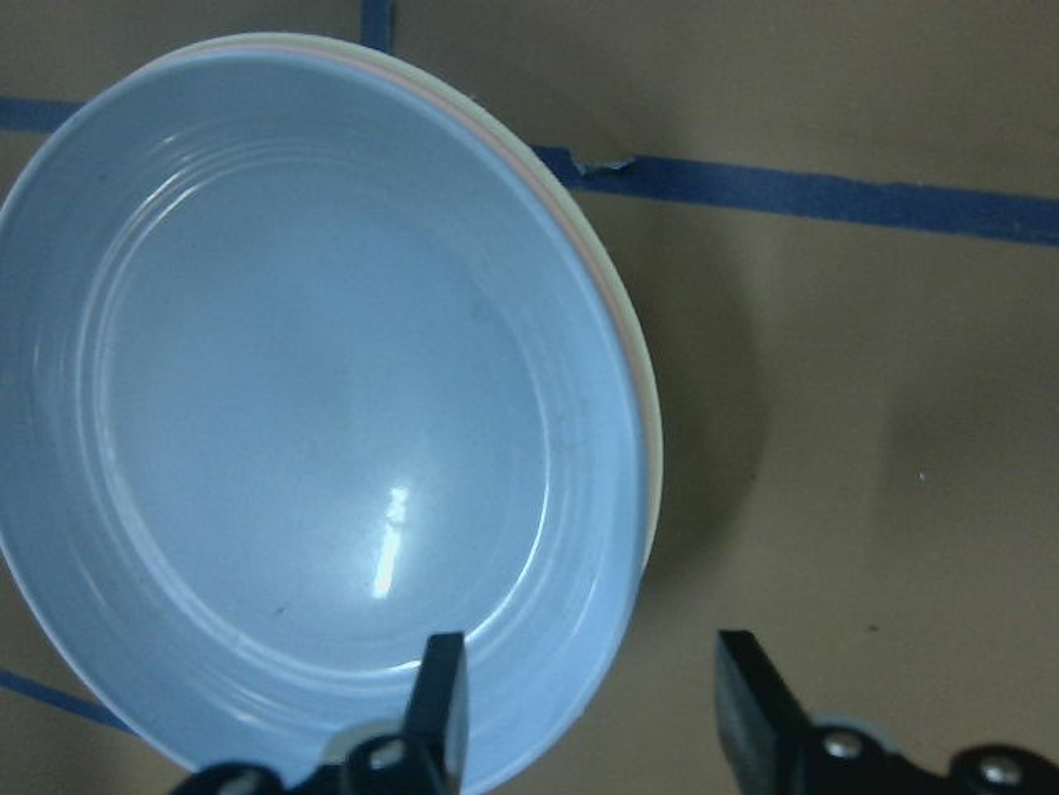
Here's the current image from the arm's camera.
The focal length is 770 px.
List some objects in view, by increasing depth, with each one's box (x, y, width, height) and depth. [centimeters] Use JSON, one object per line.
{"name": "blue tape", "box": [0, 98, 1059, 149], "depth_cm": 16.8}
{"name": "light blue plate", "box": [0, 35, 660, 758], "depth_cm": 22.9}
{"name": "blue tape", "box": [0, 669, 136, 65], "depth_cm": 32.3}

